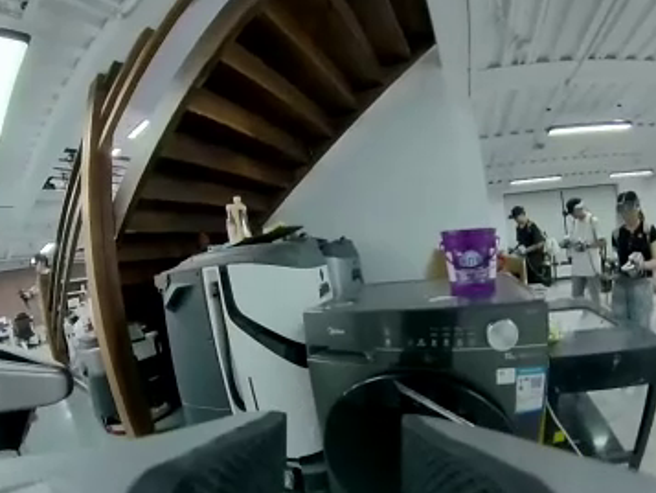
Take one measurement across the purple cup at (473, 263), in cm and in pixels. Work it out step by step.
Physical span ≈ 13.1 cm
Edges: (447, 263), (495, 263)
Span in the image = 495 − 447 = 48 px
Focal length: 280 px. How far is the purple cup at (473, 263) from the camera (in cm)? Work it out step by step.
Distance from the camera = focal length × physical span / span in the image = 280 × 13.1 / 48 = 76.4 cm
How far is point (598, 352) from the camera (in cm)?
74.5
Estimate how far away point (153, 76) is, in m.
1.184
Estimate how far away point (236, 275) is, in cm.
93.7
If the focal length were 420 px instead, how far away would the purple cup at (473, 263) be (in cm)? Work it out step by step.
Distance from the camera = focal length × physical span / span in the image = 420 × 13.1 / 48 = 114.6 cm
